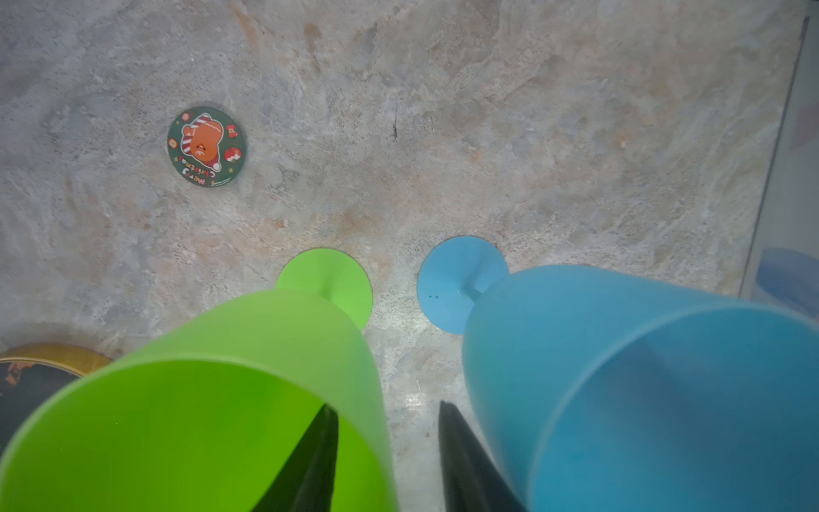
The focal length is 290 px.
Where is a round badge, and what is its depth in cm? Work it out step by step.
Pixel: (206, 137)
Edge pixels: (182, 175), (230, 118)
Span in pixels = sqrt((230 - 182)^2 + (175 - 118)^2) = 75 px
Real span: about 4.9 cm
Distance from the camera = focal length * real span / span in pixels = 290 * 4.9 / 75 = 18.9 cm
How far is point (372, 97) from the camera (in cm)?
20.5
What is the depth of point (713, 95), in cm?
22.6
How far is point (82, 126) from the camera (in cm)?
19.2
